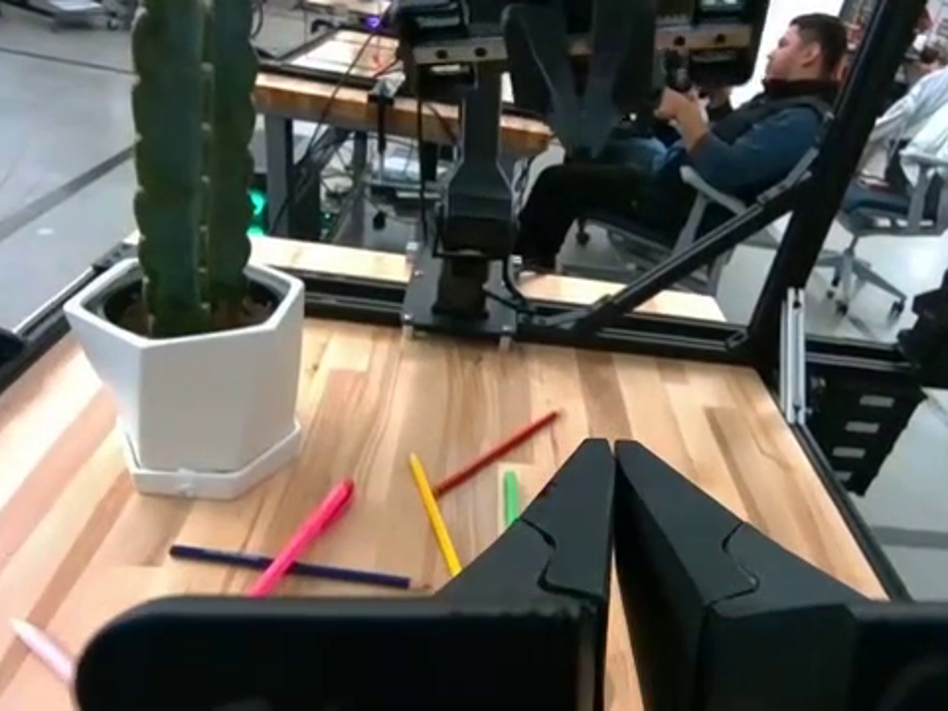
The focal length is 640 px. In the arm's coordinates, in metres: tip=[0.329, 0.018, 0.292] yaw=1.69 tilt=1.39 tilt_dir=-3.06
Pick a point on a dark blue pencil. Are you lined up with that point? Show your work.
Dark blue pencil: at (253, 561)
Where the gripper would land if lowered straight down: below the image
Gap right in the image ≈ -0.171 m
Gap up in the image ≈ 0.217 m
Image right, in the arm's axes = (cos(yaw), sin(yaw)) = (cos(1.69), sin(1.69)) = (-0.119, 0.993)
Image up, in the arm's axes = (-sin(yaw), cos(yaw)) = (-0.993, -0.119)
Move = gap right × image right + gap up × image up = -0.171 × (-0.119, 0.993) + 0.217 × (-0.993, -0.119) = (-0.195, -0.196) m
Target = tip + move = (0.329, 0.018) + (-0.195, -0.196) = (0.134, -0.178) m
Length of the move = √((-0.195)² + (-0.196)²) = 0.276 m
Lined up (within 0.02 m)? 0.276 ≥ 0.02, so no
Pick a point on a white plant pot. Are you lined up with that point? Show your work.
White plant pot: at (206, 388)
Where the gripper would land if lowered straight down: below the image
Gap right in the image ≈ -0.220 m
Gap up in the image ≈ 0.276 m
Image right, in the arm's axes = (cos(yaw), sin(yaw)) = (cos(1.69), sin(1.69)) = (-0.119, 0.993)
Image up, in the arm's axes = (-sin(yaw), cos(yaw)) = (-0.993, -0.119)
Move = gap right × image right + gap up × image up = -0.220 × (-0.119, 0.993) + 0.276 × (-0.993, -0.119) = (-0.248, -0.251) m
Target = tip + move = (0.329, 0.018) + (-0.248, -0.251) = (0.081, -0.233) m
Length of the move = √((-0.248)² + (-0.251)²) = 0.353 m
Lined up (within 0.02 m)? 0.353 ≥ 0.02, so no
